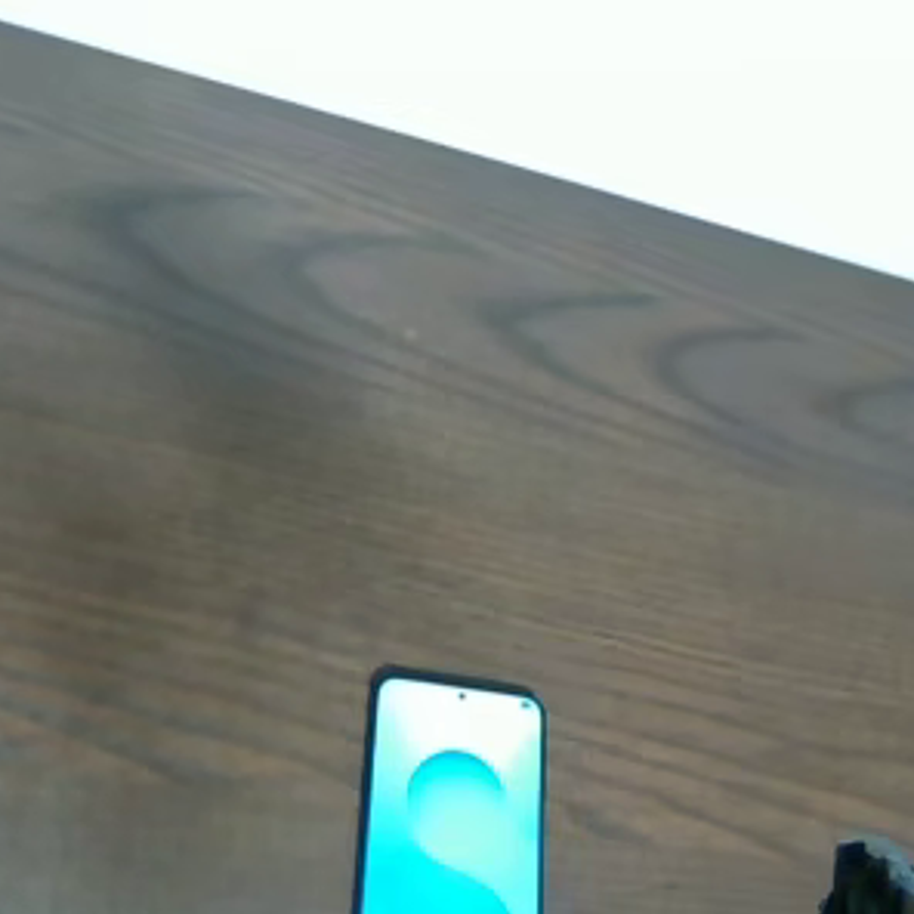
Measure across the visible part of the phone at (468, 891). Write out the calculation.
Physical size ≈ 7.6 cm
Endpoints: (358, 883), (542, 897)
Size in the image = √((542 − 358)² + (897 − 883)²) = 185 px
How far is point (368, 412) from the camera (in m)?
0.466
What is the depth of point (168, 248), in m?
0.468
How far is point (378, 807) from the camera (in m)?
0.399
